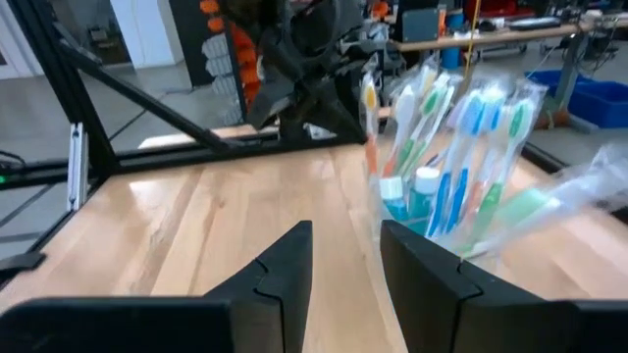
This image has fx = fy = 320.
> Give the along-axis distance from the fingertip plane to the blue toothbrush at (474, 102). Use cm.
Ignoring sideways offset, the blue toothbrush at (474, 102) is ahead of the fingertips along the gripper's pointing direction by 13.0 cm.
> Horizontal and vertical move so the jaws point at the blue toothbrush at (474, 102)? Use cm.
The gripper is lined up with the blue toothbrush at (474, 102) once it moves 10.1 cm right and 2.8 cm up.
